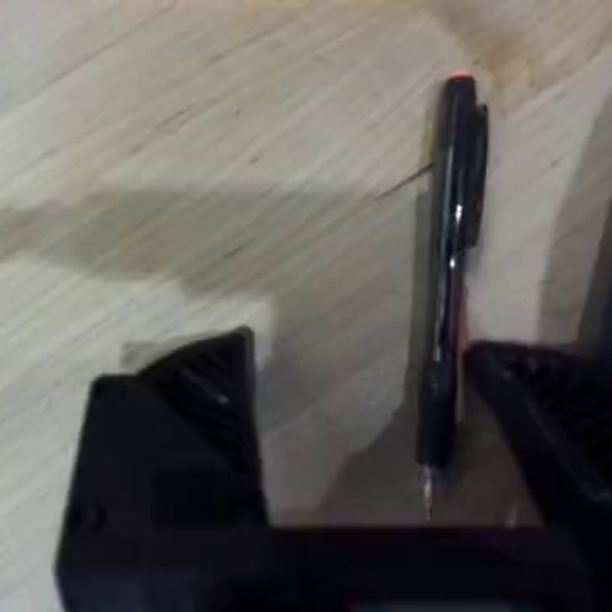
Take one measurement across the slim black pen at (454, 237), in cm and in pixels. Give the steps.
Actual size ≈ 13.7 cm
Opposite edges: (436, 490), (466, 73)
Size in the image = √((466 - 436)² + (490 - 73)²) = 418 px
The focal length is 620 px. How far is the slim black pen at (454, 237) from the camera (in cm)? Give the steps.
Distance from the camera = focal length · actual size / size in the image = 620 · 13.7 / 418 = 20.3 cm
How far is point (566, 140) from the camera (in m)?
0.21
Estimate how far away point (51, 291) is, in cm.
20.5
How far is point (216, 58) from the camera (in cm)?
20.8
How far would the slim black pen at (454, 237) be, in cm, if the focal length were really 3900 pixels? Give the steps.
Distance from the camera = focal length · actual size / size in the image = 3900 · 13.7 / 418 = 127.8 cm
